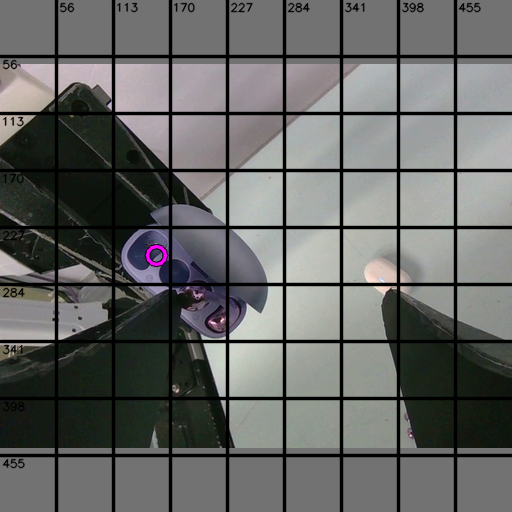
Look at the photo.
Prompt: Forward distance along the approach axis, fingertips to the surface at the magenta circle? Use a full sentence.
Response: The approach depth from the fingertips to the surface at the magenta circle is about 0.5 inches.

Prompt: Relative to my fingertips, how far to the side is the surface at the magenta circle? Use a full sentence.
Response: The sideways correction needed to align the end effector with the surface at the magenta circle is 2.1 inches left.

